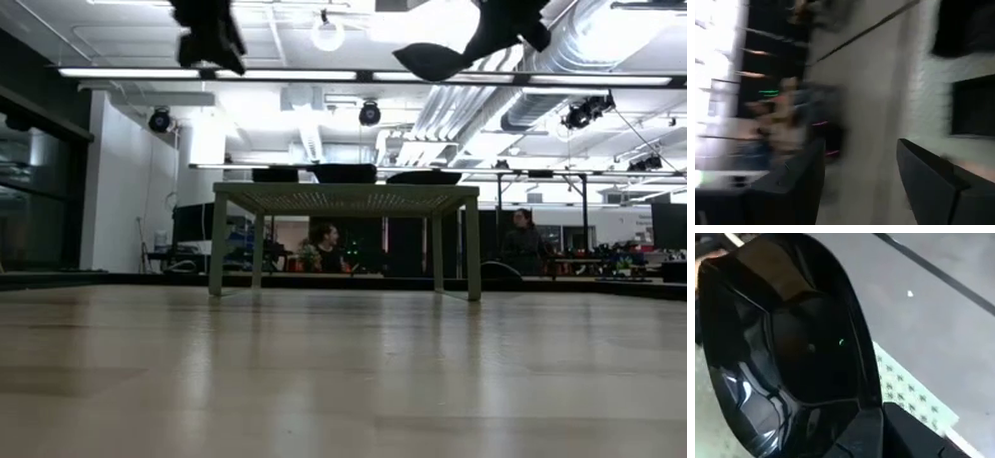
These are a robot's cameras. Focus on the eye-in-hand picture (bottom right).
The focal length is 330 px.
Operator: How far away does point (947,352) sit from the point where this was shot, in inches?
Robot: 65.5 inches
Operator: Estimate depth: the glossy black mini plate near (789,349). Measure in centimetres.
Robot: 14.7 centimetres
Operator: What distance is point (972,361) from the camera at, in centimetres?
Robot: 163.5 centimetres
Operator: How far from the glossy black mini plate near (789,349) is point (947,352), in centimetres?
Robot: 161.3 centimetres
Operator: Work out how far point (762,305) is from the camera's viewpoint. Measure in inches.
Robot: 5.9 inches
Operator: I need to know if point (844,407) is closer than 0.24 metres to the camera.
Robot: yes
